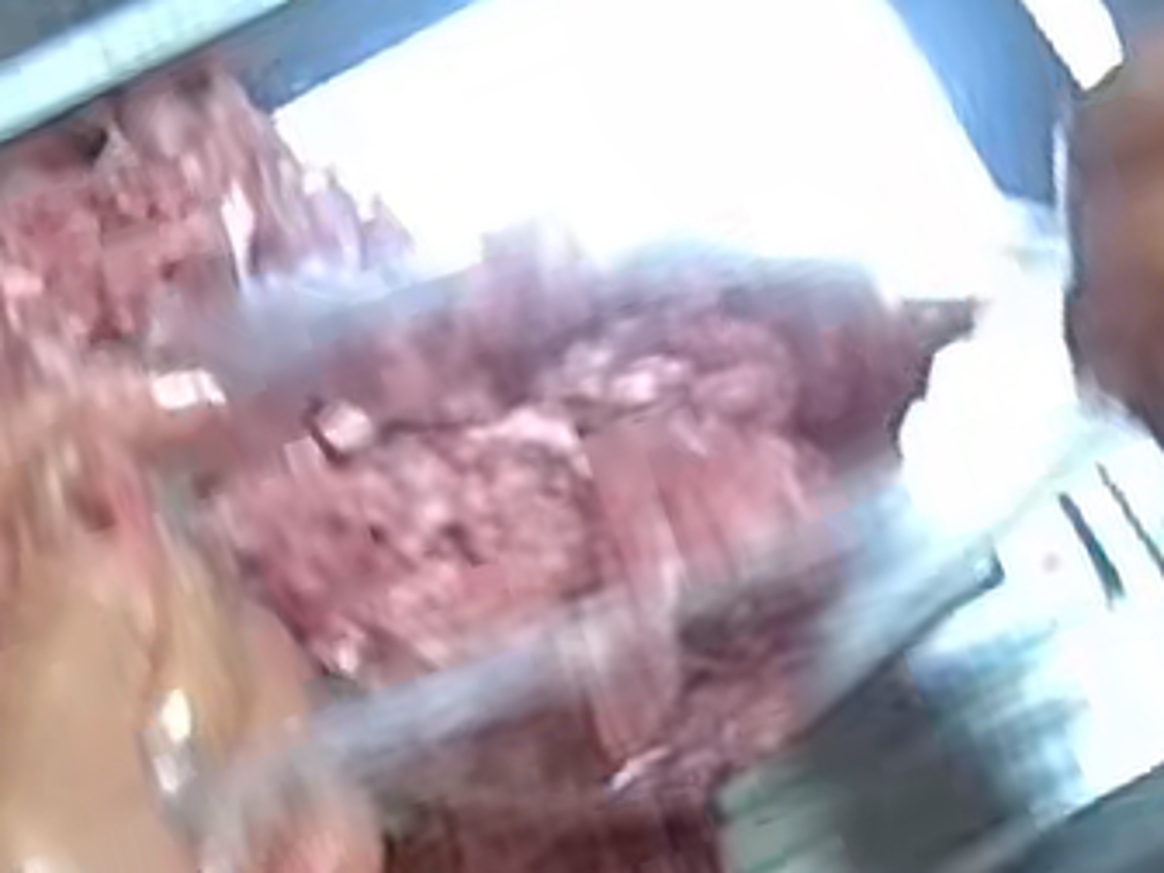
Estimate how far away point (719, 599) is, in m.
0.319
